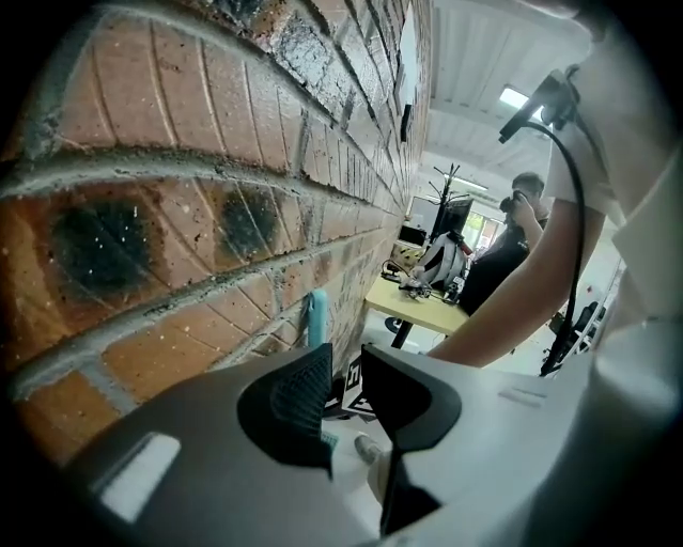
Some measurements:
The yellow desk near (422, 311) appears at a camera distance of 75 cm.
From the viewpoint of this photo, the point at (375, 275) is 88 cm away.
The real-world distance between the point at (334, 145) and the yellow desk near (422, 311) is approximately 81 cm.
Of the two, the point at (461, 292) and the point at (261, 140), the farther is the point at (461, 292).
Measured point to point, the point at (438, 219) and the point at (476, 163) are 297 cm apart.
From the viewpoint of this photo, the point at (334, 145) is 12 cm away.
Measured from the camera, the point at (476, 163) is 241 cm away.
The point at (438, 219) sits 128 cm from the camera.
